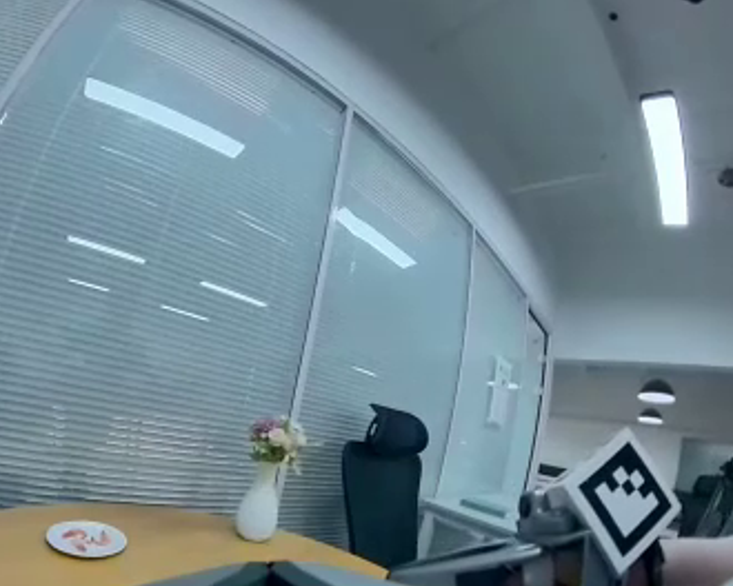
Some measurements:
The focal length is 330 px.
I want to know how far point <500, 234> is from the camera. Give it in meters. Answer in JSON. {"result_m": 2.62}
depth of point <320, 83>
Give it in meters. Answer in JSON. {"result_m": 1.39}
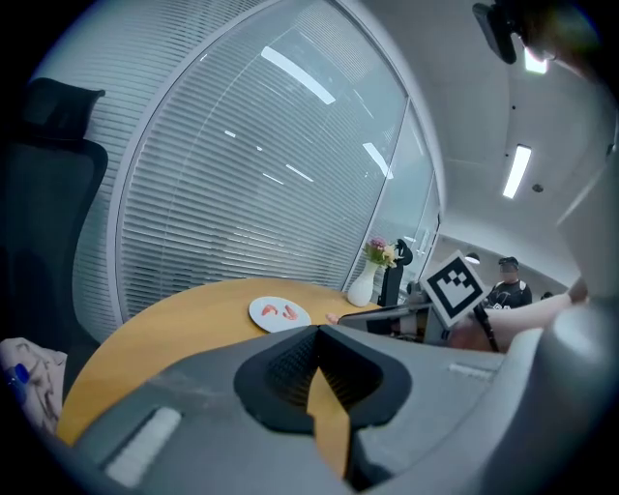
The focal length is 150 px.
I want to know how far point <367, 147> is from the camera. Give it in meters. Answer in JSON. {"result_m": 0.67}
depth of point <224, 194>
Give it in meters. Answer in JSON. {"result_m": 0.40}
